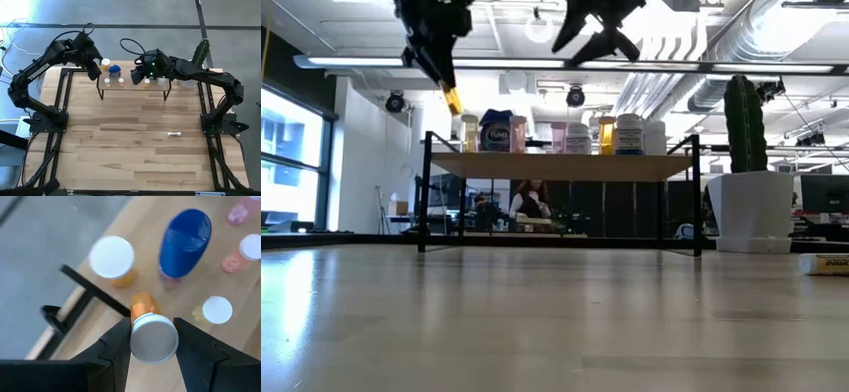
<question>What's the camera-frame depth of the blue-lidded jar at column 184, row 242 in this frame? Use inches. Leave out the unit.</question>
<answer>5.9</answer>
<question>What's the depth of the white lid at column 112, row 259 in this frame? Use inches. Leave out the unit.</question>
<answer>7.2</answer>
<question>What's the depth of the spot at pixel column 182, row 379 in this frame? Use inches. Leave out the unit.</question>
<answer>13.8</answer>
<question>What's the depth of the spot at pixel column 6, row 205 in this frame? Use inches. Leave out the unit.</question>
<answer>58.1</answer>
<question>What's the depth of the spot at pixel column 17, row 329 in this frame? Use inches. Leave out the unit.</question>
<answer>51.1</answer>
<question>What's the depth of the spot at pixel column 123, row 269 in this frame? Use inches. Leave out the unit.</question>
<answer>7.1</answer>
